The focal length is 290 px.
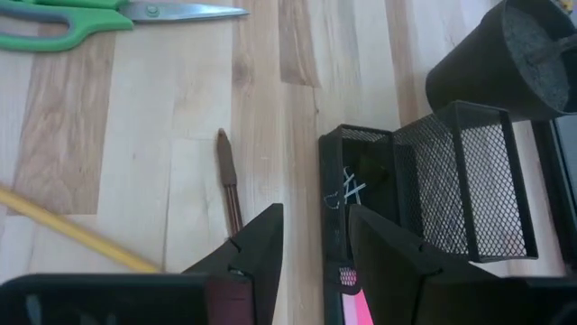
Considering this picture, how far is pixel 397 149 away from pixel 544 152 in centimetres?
27.6

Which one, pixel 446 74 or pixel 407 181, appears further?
pixel 446 74

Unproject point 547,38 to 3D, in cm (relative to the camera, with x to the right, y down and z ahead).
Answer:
(25.3, -12.4, 28.6)

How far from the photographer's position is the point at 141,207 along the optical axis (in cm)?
20.2

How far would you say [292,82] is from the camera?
268mm

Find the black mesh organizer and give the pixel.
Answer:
(433, 193)

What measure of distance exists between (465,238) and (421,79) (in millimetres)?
212

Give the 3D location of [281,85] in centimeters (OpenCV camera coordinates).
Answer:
(-0.7, -7.1, 26.3)

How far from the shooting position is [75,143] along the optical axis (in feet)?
0.639

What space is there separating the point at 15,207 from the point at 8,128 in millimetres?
51

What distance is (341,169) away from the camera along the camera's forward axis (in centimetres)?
22.1

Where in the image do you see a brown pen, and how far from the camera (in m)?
(227, 181), 0.222 m

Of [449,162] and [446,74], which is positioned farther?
[446,74]

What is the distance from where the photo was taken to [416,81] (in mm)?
328

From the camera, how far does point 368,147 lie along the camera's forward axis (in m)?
0.257

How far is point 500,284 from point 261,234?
5.3 cm

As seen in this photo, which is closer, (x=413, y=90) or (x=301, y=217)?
(x=301, y=217)

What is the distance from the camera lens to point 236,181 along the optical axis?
0.737 feet

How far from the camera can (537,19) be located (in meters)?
0.282
